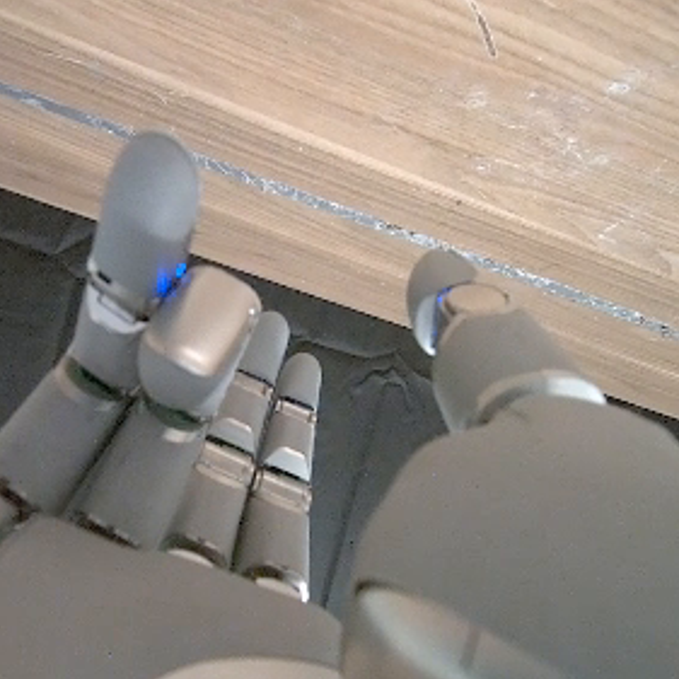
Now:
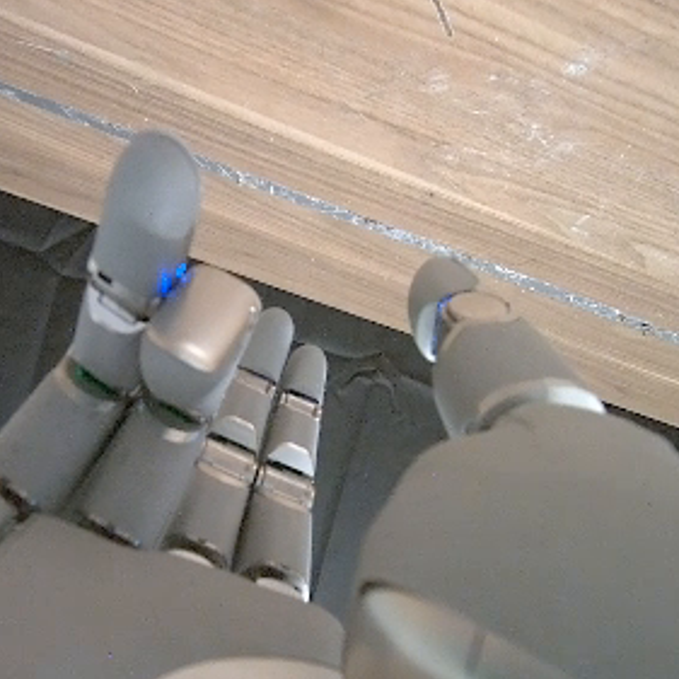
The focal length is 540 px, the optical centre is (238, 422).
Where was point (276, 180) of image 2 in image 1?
[300, 186]
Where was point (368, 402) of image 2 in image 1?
[382, 400]
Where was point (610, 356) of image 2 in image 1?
[626, 355]
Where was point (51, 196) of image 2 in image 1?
[68, 200]
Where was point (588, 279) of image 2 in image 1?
[611, 283]
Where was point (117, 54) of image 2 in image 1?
[148, 67]
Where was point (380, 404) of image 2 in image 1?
[394, 403]
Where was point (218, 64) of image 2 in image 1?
[252, 77]
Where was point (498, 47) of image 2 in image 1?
[541, 66]
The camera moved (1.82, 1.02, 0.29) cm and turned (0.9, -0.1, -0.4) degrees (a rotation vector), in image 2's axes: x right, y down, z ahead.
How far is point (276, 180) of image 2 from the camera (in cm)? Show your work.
Match in image 1: (300, 186)
Lens distortion: small, but non-square pixels can throw off triangulation
Depth: about 37.2 cm
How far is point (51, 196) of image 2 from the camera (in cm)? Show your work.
Match in image 1: (68, 200)
Lens distortion: small, but non-square pixels can throw off triangulation
Depth: about 55.8 cm
